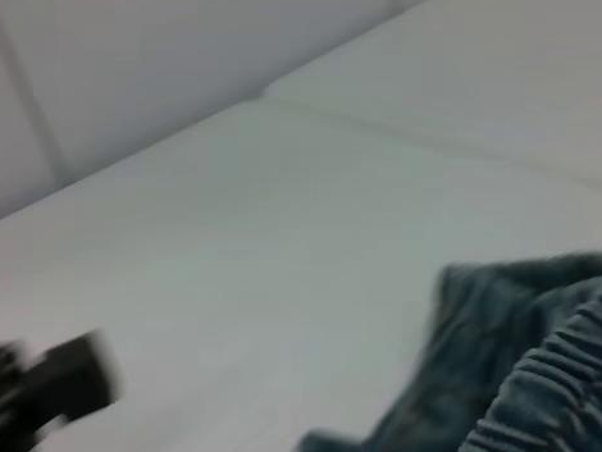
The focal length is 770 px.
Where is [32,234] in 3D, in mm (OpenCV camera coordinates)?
(-218, 7, 629)

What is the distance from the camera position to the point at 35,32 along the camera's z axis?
664 mm

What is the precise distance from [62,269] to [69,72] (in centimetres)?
21.6

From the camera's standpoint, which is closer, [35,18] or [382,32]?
[35,18]

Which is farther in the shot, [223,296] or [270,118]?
[270,118]

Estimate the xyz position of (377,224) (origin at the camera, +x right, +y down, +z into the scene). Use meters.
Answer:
(0.047, -0.001, 0.482)

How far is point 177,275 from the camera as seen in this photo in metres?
0.50

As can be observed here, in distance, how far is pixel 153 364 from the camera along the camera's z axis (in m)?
0.42

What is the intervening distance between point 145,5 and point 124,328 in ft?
1.18

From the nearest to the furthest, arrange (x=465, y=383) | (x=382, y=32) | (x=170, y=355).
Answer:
(x=465, y=383) < (x=170, y=355) < (x=382, y=32)

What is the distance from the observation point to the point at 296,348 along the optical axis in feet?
1.30

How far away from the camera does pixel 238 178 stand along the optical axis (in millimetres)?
607

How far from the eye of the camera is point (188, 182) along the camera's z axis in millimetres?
632

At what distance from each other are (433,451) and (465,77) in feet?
1.39

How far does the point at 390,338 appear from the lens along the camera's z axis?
38.1 centimetres

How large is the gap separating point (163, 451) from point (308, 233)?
186mm

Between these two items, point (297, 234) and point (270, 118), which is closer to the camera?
point (297, 234)

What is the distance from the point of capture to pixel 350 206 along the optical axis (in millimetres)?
513

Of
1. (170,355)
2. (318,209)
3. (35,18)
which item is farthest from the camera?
(35,18)

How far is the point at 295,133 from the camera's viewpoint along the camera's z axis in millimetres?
656

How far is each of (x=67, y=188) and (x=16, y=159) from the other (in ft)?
0.16

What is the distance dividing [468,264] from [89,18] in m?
0.43

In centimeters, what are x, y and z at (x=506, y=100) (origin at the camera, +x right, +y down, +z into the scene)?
(15.3, -9.4, 58.7)
